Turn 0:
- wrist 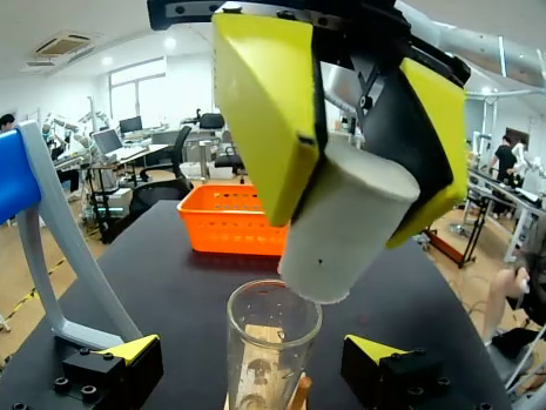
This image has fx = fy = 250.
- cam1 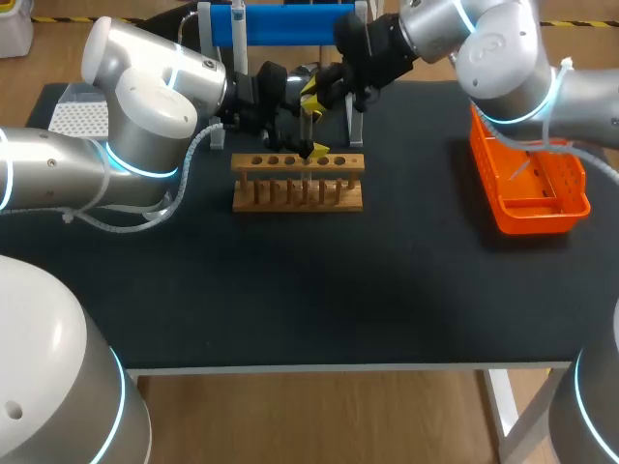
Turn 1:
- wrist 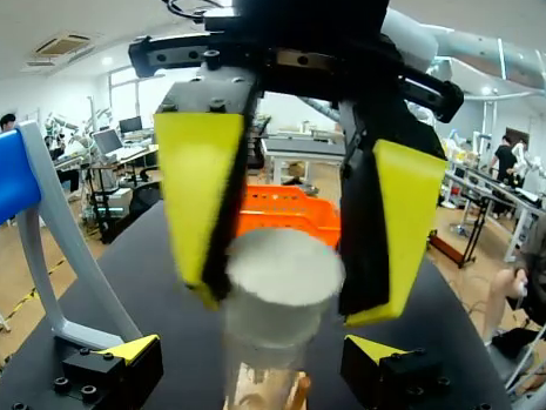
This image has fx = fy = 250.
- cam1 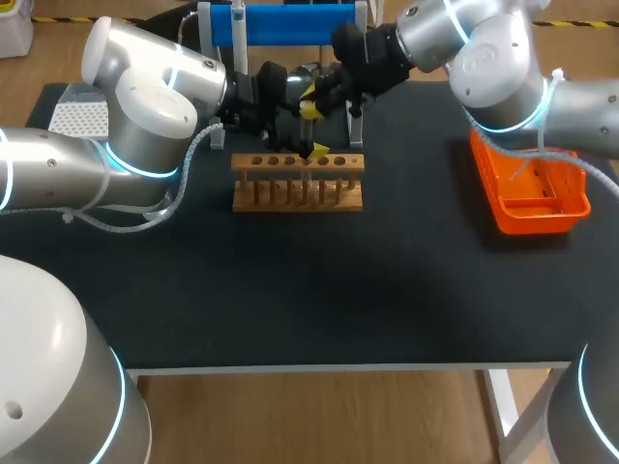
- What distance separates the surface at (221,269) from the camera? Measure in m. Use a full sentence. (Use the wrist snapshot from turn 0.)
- The z-distance from the camera to the surface at (221,269) is 0.40m.
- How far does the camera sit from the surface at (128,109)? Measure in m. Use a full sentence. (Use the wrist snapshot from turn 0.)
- The surface at (128,109) is at a depth of 4.84m.
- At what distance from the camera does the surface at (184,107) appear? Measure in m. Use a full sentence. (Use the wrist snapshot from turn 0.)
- In camera coordinates, the surface at (184,107) has a depth of 4.89m.
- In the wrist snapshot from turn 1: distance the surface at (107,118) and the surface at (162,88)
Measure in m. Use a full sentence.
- The surface at (162,88) lies at a distance from the surface at (107,118) of about 2.27m.
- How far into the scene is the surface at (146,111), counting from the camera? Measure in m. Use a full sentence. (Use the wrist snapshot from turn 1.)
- The surface at (146,111) has a depth from the camera of 4.94m.
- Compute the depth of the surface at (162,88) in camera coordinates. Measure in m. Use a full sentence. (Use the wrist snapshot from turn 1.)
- The depth of the surface at (162,88) is 4.78m.
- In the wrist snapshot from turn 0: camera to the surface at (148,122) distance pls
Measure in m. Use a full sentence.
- The distance between the lens and the surface at (148,122) is 4.98m.
